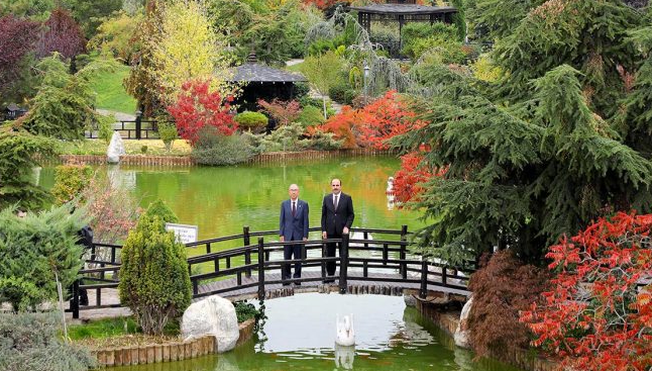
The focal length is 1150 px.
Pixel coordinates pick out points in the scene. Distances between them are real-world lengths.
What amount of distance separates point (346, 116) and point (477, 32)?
24.5 metres

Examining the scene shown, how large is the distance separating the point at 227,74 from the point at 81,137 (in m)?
21.2

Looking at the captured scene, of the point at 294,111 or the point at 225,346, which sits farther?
the point at 294,111

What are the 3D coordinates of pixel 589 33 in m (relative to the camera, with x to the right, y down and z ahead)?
(3.87, -2.22, 16.82)

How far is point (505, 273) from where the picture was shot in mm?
15717

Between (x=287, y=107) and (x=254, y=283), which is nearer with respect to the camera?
(x=254, y=283)

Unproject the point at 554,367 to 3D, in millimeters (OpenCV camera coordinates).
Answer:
(3020, 2400, 15148)

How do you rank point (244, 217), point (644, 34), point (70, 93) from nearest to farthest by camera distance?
point (644, 34), point (70, 93), point (244, 217)

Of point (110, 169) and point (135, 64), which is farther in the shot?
point (135, 64)

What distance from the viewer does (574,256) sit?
13.6 metres

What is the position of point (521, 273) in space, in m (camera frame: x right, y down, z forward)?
(2.66, 1.20, 15.64)

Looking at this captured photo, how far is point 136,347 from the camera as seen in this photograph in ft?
50.6

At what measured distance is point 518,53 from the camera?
672 inches

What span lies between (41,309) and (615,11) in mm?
9179

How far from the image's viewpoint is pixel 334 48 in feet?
188

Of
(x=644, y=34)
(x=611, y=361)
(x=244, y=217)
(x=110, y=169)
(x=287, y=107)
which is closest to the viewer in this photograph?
(x=611, y=361)

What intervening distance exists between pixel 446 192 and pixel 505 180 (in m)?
1.09

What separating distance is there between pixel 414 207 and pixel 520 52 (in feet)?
9.07

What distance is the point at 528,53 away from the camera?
666 inches

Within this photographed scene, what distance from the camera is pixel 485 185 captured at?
612 inches

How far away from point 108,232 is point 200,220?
22.8 ft

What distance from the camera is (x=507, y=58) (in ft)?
57.1

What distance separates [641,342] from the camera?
12916 millimetres
